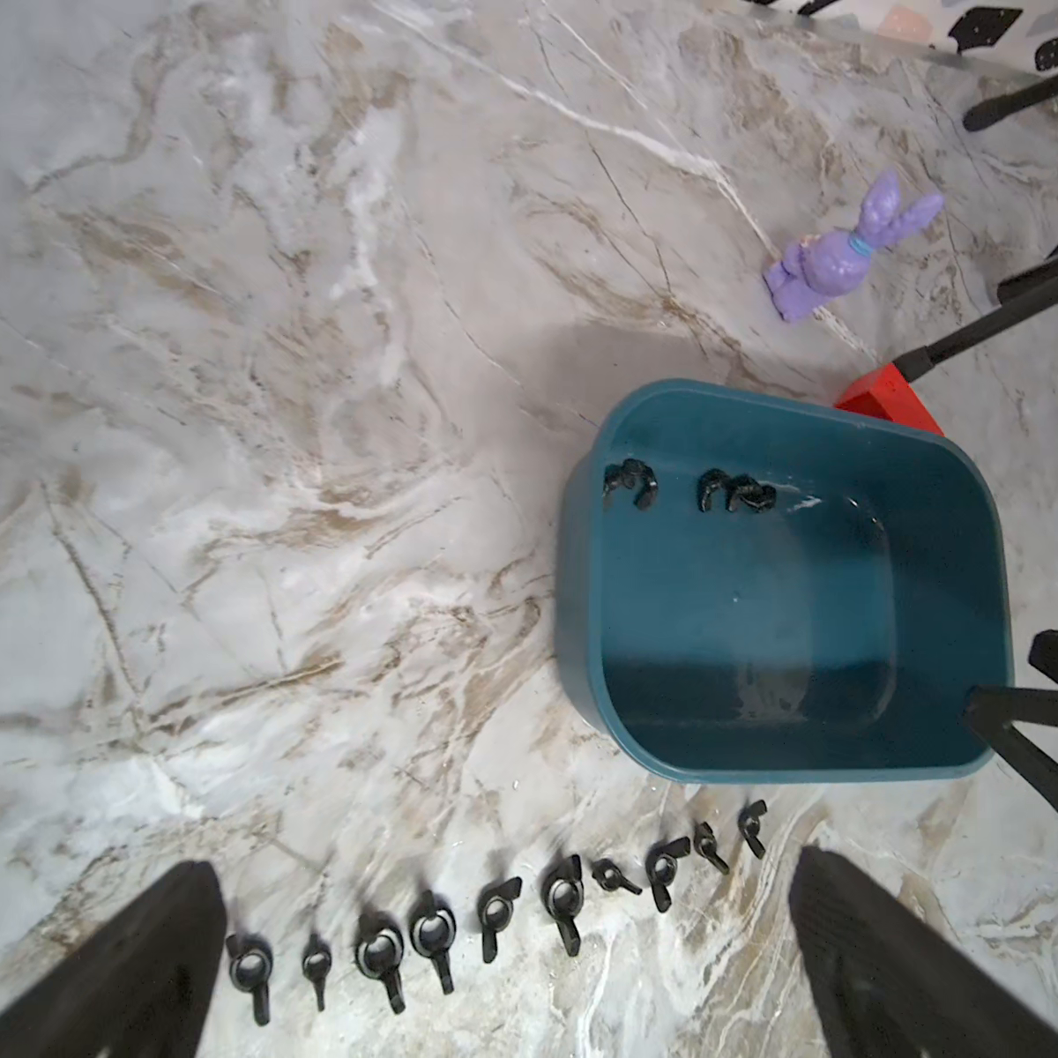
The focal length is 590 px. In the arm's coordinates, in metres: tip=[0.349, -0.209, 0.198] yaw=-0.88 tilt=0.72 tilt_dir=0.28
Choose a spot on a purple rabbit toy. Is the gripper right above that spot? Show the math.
Purple rabbit toy: pixel (821, 270)
Going straight down, the gripper lands at: (372, 748)
Offset right in the image ≈ 0.234 m
Offset up in the image ≈ 0.239 m
Image right, in the arm's axes = (cos(yaw), sin(yaw)) = (cos(-0.88), sin(-0.88)) = (0.637, -0.771)
Image up, in the arm's axes = (-sin(yaw), cos(yaw)) = (0.771, 0.637)
Move = offset right × image right + offset up × image up = 0.234 × (0.637, -0.771) + 0.239 × (0.771, 0.637) = (0.333, -0.028) m
New position = tip + move = (0.349, -0.209) + (0.333, -0.028) = (0.682, -0.237) m
Distance to move = √(0.333² + (-0.028)²) = 0.334 m
Lined up (within 0.02 m)? 0.334 ≥ 0.02, so no
